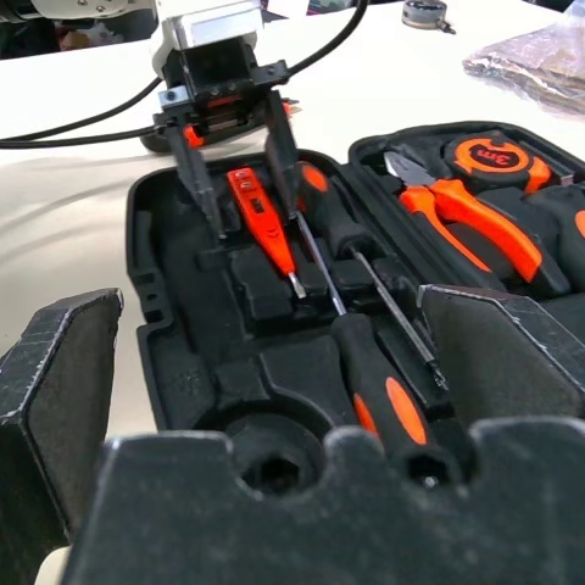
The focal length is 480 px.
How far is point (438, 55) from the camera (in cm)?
55.5
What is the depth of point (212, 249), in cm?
28.2
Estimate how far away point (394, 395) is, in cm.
19.4
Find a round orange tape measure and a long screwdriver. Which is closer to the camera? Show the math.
Round orange tape measure: pixel (490, 161), depth ≈ 31.5 cm
Long screwdriver: pixel (346, 238), depth ≈ 26.2 cm
Comparison: 26.2 < 31.5
Answer: long screwdriver
